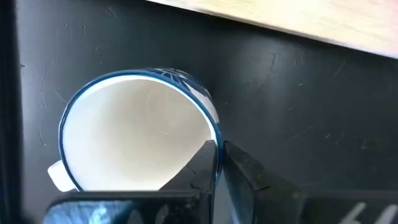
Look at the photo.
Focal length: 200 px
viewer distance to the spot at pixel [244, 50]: 18.7 cm
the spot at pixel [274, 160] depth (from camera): 21.5 cm
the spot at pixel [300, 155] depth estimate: 21.1 cm
